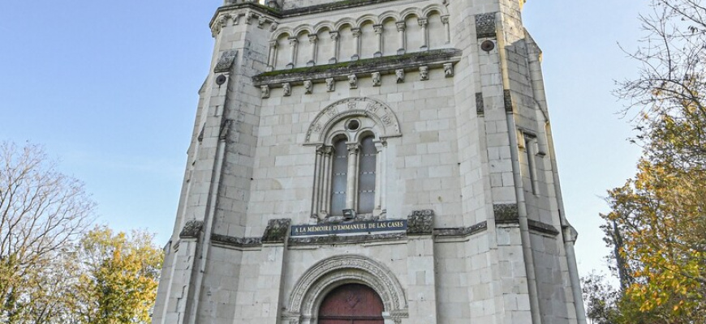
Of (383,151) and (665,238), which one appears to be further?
(665,238)

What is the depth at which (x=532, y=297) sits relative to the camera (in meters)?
10.2

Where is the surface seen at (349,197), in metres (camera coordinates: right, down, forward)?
(-0.10, 0.99, 13.31)

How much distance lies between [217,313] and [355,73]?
7883mm

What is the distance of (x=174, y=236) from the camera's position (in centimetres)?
1445

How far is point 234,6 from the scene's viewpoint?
638 inches

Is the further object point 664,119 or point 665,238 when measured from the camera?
point 665,238

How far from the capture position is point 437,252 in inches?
465

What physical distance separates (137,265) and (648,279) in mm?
27054

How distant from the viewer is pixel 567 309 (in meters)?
10.8

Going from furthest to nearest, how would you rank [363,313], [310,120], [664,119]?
[310,120]
[363,313]
[664,119]

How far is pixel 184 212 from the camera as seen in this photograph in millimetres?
13703

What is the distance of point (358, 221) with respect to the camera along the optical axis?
12.7 m

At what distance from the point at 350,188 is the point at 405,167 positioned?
1640 mm

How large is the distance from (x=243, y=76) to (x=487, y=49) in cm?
752

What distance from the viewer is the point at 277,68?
15836 millimetres

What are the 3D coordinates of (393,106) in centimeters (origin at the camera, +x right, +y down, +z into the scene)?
(119, -164, 1406)

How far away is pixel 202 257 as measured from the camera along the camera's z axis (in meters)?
12.5

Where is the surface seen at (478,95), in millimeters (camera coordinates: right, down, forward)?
(3344, -1785, 12688)

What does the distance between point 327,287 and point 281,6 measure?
10225 mm

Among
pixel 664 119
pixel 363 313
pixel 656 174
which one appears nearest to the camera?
pixel 664 119

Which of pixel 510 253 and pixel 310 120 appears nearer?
pixel 510 253

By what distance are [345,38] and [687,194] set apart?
1102cm
